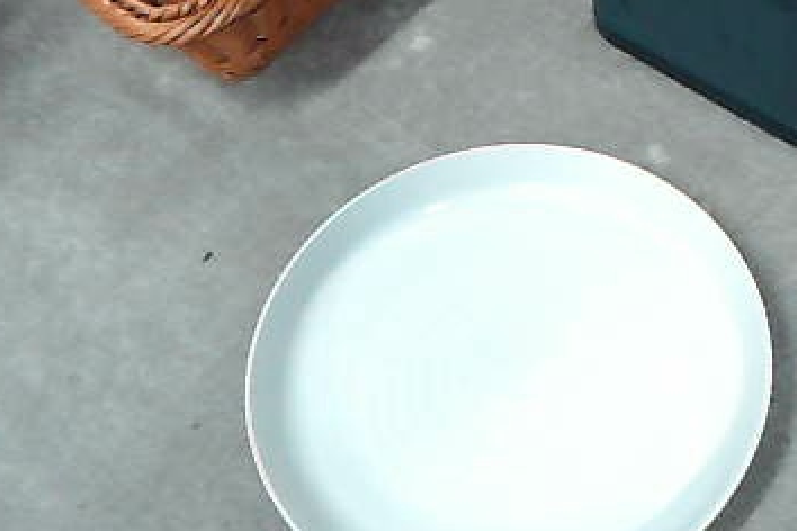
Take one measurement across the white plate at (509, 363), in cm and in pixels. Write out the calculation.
Physical size ~ 18.4 cm
Edges: (248, 391), (772, 366)
Size in pixels = sqrt((772 - 248)**2 + (391 - 366)**2) = 525 px
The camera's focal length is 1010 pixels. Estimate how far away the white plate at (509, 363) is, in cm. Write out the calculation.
Depth = focal length * physical size / size in pixels = 1010 * 18.4 / 525 = 35.4 cm
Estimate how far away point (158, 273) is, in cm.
42.4
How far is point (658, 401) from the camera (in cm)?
35.5
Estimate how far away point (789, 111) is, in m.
0.396
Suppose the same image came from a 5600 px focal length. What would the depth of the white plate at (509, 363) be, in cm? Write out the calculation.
Depth = focal length * physical size / size in pixels = 5600 * 18.4 / 525 = 196.3 cm
